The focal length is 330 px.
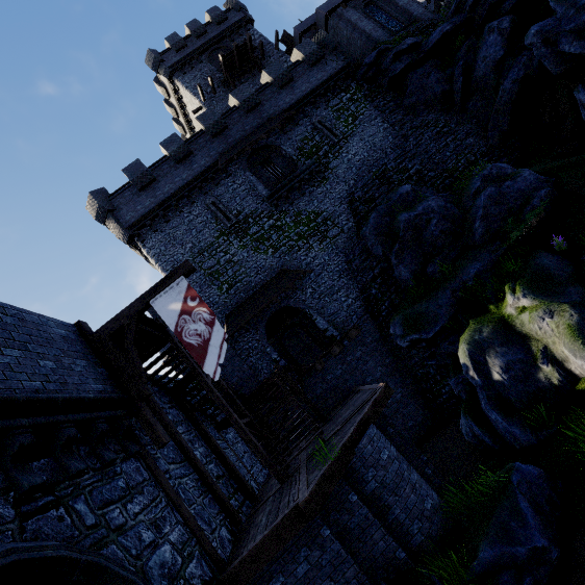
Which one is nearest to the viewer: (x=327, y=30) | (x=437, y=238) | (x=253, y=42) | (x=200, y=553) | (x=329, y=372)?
(x=200, y=553)

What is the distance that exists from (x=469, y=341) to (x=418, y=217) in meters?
7.44

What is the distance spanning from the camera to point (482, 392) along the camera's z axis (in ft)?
35.0

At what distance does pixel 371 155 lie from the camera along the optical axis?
22.3m

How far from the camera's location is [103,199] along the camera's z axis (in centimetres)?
2122

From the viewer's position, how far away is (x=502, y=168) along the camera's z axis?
1700 centimetres

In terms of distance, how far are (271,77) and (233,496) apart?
82.2ft

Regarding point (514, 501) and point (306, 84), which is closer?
point (514, 501)

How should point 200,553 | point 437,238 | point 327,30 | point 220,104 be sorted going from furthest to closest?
point 220,104 > point 327,30 > point 437,238 > point 200,553

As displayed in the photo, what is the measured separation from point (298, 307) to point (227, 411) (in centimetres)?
997

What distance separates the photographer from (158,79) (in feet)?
114

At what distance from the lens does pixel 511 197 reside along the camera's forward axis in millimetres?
15002

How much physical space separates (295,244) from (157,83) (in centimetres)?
2698

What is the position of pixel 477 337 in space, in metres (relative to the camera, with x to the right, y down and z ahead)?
(6.36, 1.57, 11.49)

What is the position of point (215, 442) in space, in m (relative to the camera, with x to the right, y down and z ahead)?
(-2.80, 5.51, 12.07)

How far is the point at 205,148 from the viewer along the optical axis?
73.6 ft

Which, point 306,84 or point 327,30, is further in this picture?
point 327,30

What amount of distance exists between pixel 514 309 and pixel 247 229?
14876mm

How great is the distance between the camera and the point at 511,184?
15.2 metres

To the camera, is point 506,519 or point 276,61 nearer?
point 506,519

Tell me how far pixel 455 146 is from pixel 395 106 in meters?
5.14

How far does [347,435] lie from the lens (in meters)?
8.86

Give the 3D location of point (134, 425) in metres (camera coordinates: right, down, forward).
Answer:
(-4.13, 3.48, 8.64)
